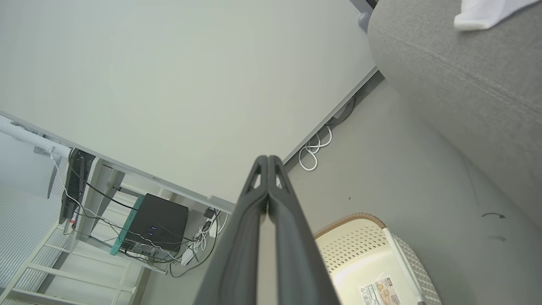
[request] From where this photo was taken, how far away is the spot at x=445, y=88? I need it in mm.
[reply] The z-distance from the camera to the spot at x=445, y=88 is 218 millimetres.
[request] From this vantage point, how far off is the spot at x=76, y=34? I need it in mm.
[reply] As far as I can tell, the spot at x=76, y=34 is 571 millimetres from the camera.
[request] The spot at x=483, y=191 — depth? I need it in mm.
[reply] The estimated depth of the spot at x=483, y=191 from the camera is 384 millimetres.
[request] Distance, the spot at x=483, y=191 to the spot at x=76, y=34? I need it in mm.
[reply] The real-world distance between the spot at x=483, y=191 and the spot at x=76, y=34 is approximately 1082 millimetres.
[request] Measure the spot at x=132, y=234 to the spot at x=115, y=272, straight line. I need it in mm.
[reply] distance from the spot at x=132, y=234 to the spot at x=115, y=272 is roughly 1169 millimetres
[request] How far is the spot at x=131, y=62 from where the picture was taken? I need it in mm.
[reply] The z-distance from the camera to the spot at x=131, y=62 is 634 millimetres.
[request] At what distance from the camera does the spot at x=132, y=234 appear? I need it in mm.
[reply] The image puts the spot at x=132, y=234 at a depth of 1666 millimetres.
[request] what is distance between the spot at x=131, y=62 and the spot at x=445, y=88
I need it in mm.
[reply] Measured in 3D, the distance from the spot at x=131, y=62 to the spot at x=445, y=88 is 778 millimetres.
